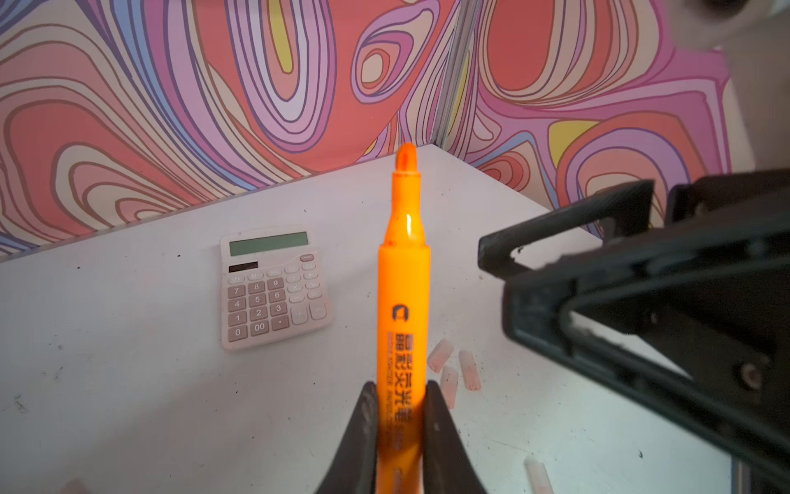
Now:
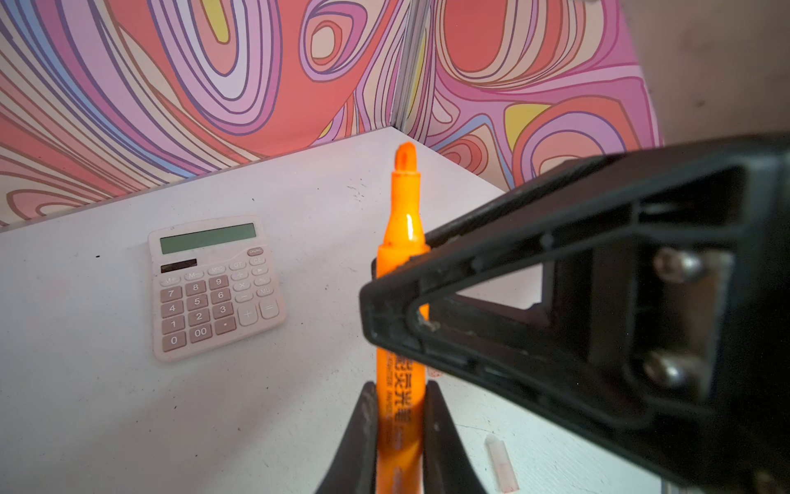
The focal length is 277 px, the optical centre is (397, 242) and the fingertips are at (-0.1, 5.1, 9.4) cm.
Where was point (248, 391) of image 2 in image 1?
[297, 384]
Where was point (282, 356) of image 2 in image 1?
[327, 355]
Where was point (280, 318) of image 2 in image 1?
[327, 320]
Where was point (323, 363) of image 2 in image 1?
[363, 365]
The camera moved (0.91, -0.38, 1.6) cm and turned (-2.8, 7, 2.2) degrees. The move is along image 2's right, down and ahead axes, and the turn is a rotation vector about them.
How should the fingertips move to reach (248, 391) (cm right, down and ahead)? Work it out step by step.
In image 1: (297, 384)
Lens distortion: small
Corrected for the turn = (297, 384) rotated by (2.8, -7, -2.2) degrees = (265, 379)
Parallax in x = 265 - 248 = 17 px
Pixels from centre = 265 - 397 = -132 px
Depth = (focal length * move right - pixels from centre * move ahead) / parallax = (277 * 0.91 - (-132) * 1.6) / 17 = (252.07 - (-211.2)) / 17 = 463.27 / 17 = 27.3 cm
Right of the camera ≈ -14.8 cm
Down from the camera ≈ 13.8 cm
From the fingertips = (right, down, depth) - fingertips = (-14.8, 13.8, 27.3) - (-0.1, 5.1, 9.4) = (-14.7, 8.7, 17.9) cm
Between the fingers? no
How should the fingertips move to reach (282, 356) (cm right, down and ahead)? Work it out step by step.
In image 1: (327, 355)
Lens distortion: small
Corrected for the turn = (327, 355) rotated by (2.8, -7, -2.2) degrees = (296, 347)
Parallax in x = 296 - 282 = 14 px
Pixels from centre = 296 - 397 = -101 px
Depth = (focal length * move right - pixels from centre * move ahead) / parallax = (277 * 0.91 - (-101) * 1.6) / 14 = (252.07 - (-161.6)) / 14 = 413.67 / 14 = 29.5 cm
Right of the camera ≈ -12.4 cm
Down from the camera ≈ 11.4 cm
From the fingertips = (right, down, depth) - fingertips = (-12.4, 11.4, 29.5) - (-0.1, 5.1, 9.4) = (-12.3, 6.3, 20.1) cm
Between the fingers? no
